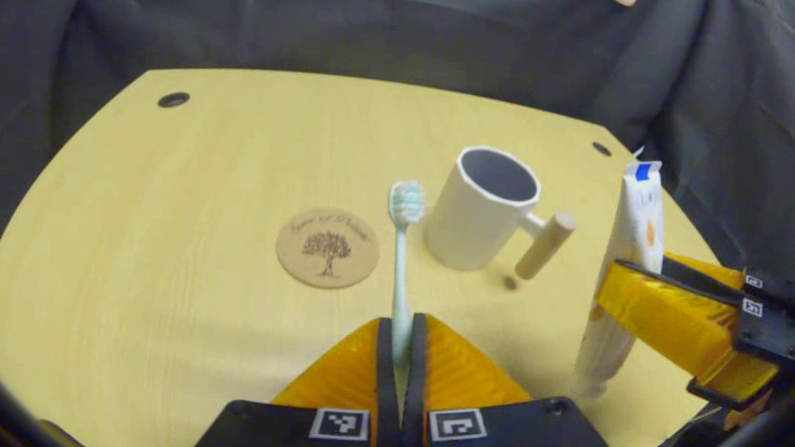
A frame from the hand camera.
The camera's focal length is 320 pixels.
(1) If something moved straight from the lens to each object at the same pace, which trip, to the toothpaste or the cup, would be quicker?
Solution: The toothpaste
(2) If a detector's box slid from the cup onto the toothpaste by mistake, did it slide left or right?
Solution: Right
(3) Suppose the image is cut in two down the middle and only the right piece is saved. Is the toothpaste in the saved piece?
Solution: Yes
(4) If a depth cutoff kept only the closer of the cup and the toothpaste, would the cup be cut out?
Solution: Yes
